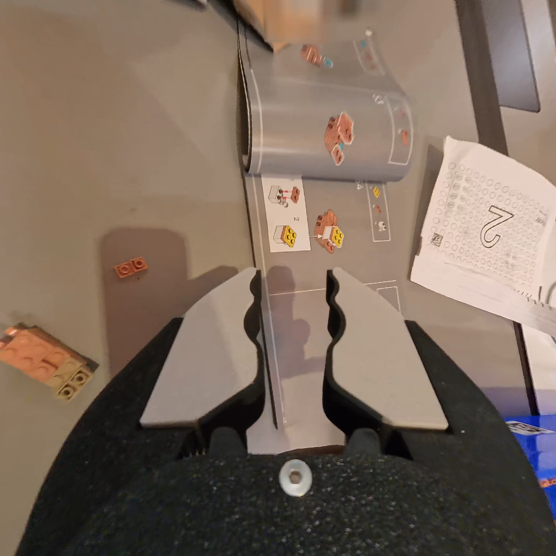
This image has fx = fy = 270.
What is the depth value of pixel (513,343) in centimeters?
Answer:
roughly 26.6 centimetres
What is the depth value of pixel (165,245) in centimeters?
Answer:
roughly 18.2 centimetres
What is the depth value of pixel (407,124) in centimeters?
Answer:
roughly 20.2 centimetres
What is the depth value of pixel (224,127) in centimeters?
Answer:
roughly 20.5 centimetres
